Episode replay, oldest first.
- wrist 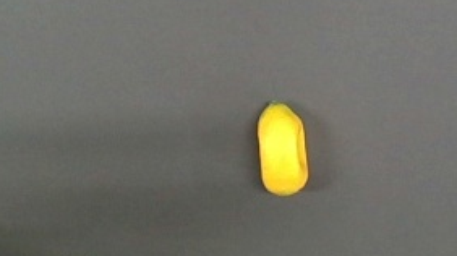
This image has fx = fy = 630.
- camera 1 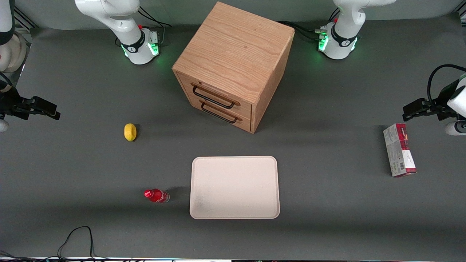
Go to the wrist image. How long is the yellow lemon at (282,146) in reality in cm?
8.9 cm

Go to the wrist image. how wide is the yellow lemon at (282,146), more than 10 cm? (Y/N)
N

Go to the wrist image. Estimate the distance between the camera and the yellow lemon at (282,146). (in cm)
55.9 cm

